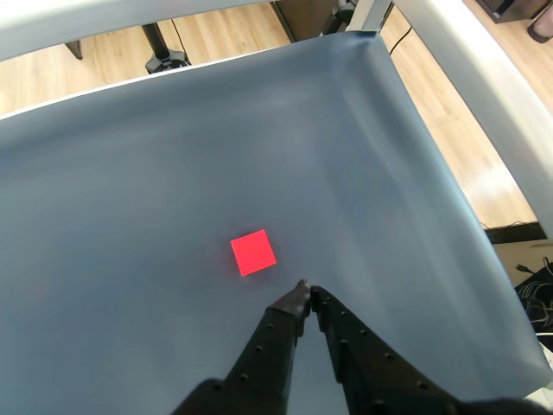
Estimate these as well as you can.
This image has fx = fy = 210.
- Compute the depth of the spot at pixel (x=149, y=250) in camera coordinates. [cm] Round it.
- 18 cm
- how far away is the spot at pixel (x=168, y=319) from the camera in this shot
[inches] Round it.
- 7 in
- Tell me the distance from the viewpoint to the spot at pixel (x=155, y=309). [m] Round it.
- 0.17 m
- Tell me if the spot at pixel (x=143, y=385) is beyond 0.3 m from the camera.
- No
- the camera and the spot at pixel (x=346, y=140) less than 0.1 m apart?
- No
